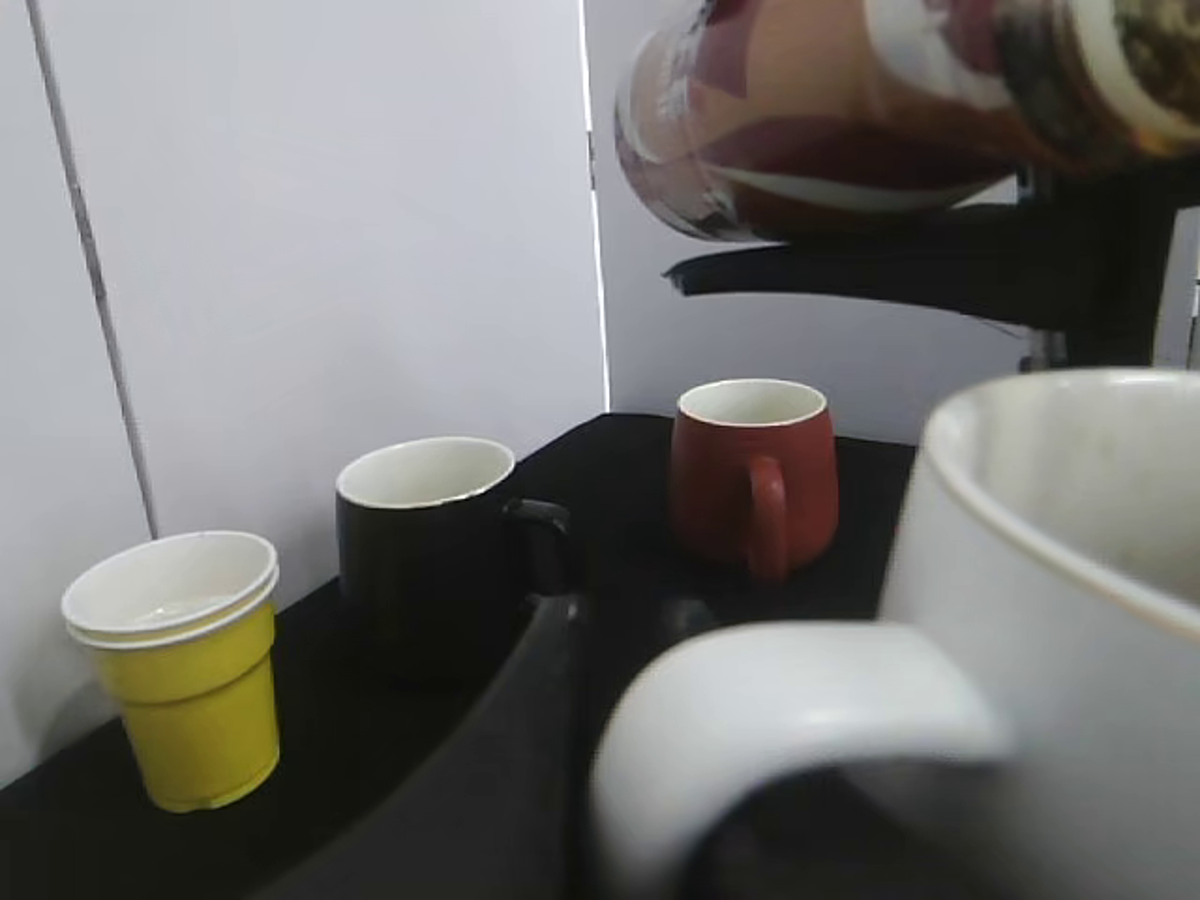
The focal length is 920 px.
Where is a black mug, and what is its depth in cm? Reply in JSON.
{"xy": [434, 554], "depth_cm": 39.8}
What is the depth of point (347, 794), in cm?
35.2
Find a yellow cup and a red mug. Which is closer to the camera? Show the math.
Yellow cup: pixel (179, 666), depth ≈ 32.4 cm
Red mug: pixel (754, 471), depth ≈ 47.2 cm
Comparison: 32.4 < 47.2
Answer: yellow cup
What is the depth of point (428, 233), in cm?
56.6
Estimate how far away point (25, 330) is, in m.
0.361
